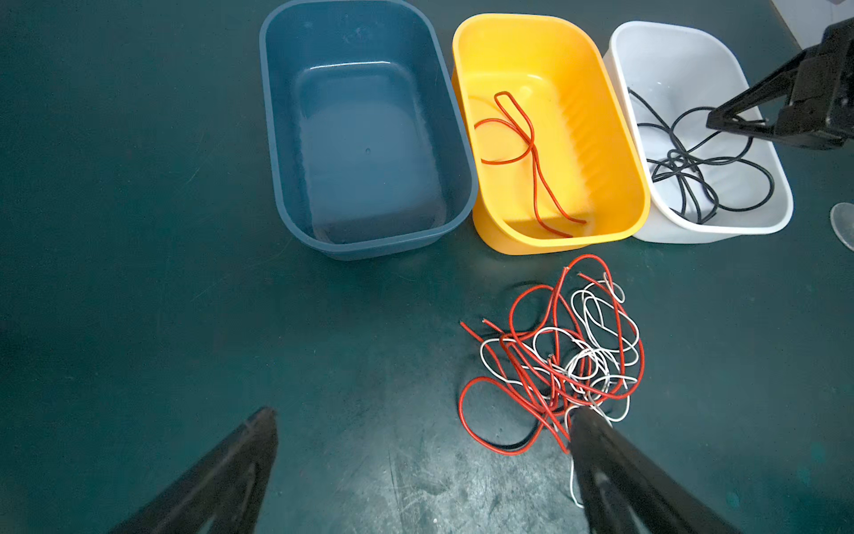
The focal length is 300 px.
What's the image-vertical offset of the blue bin located at (375, 176) from the gripper's line in the wrist camera?
up: 0.7 inches
What's the forward offset of the blue bin located at (375, 176) from the fingertips along the tool axis?
9.9 inches
Is 9 inches more than the distance from the fingertips to the yellow bin located at (532, 56)? Return a boolean.
false
what's the side-to-side gap from the fingers to the blue bin located at (375, 176)
left: 1.9 inches
